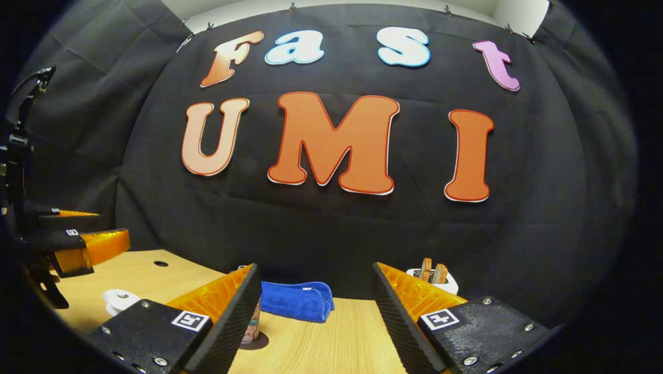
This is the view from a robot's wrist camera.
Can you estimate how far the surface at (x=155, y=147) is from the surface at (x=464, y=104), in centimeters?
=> About 113.9 cm.
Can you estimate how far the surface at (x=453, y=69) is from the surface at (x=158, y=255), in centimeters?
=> About 127.6 cm.
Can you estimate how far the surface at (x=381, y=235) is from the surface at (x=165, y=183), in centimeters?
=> About 76.2 cm.
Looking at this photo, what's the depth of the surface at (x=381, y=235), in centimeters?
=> About 53.9 cm.
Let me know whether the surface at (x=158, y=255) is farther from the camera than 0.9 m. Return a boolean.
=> False
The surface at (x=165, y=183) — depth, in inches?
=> About 24.8 in.
